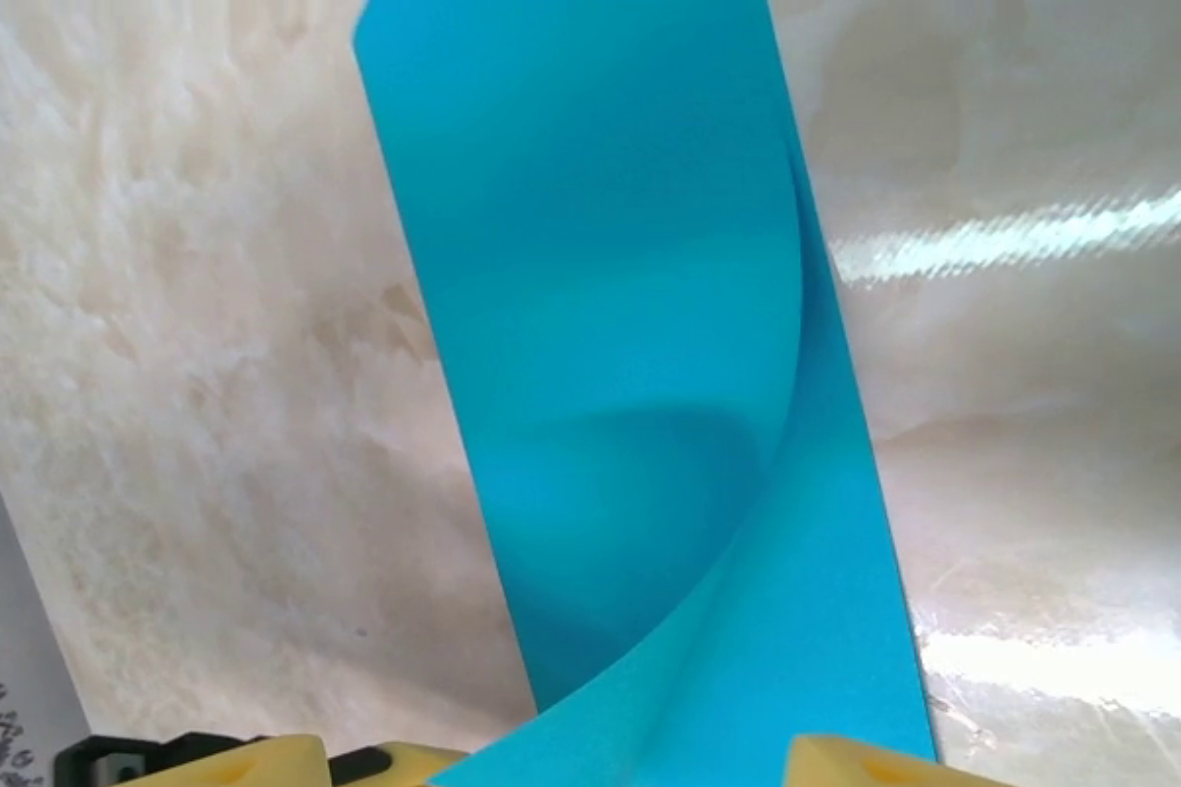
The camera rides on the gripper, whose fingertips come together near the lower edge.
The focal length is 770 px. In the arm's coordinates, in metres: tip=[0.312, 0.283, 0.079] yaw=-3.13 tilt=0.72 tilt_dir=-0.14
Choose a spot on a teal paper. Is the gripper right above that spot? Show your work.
Teal paper: at (595, 156)
Spot straight below the gripper: (804, 569)
Error right in the image ≈ -0.048 m
Error up in the image ≈ 0.073 m
Image right, in the arm's axes = (cos(yaw), sin(yaw)) = (cos(-3.13), sin(-3.13)) = (-1.000, -0.012)
Image up, in the arm's axes = (-sin(yaw), cos(yaw)) = (0.012, -1.000)
Move = error right * image right + error up * image up = -0.048 * (-1.000, -0.012) + 0.073 * (0.012, -1.000) = (0.049, -0.072) m
Target = tip + move = (0.312, 0.283) + (0.049, -0.072) = (0.361, 0.211) m
Distance to move = sqrt(0.049^2 + (-0.072)^2) = 0.087 m
Lined up (within 0.02 m)? 0.087 >= 0.02, so no
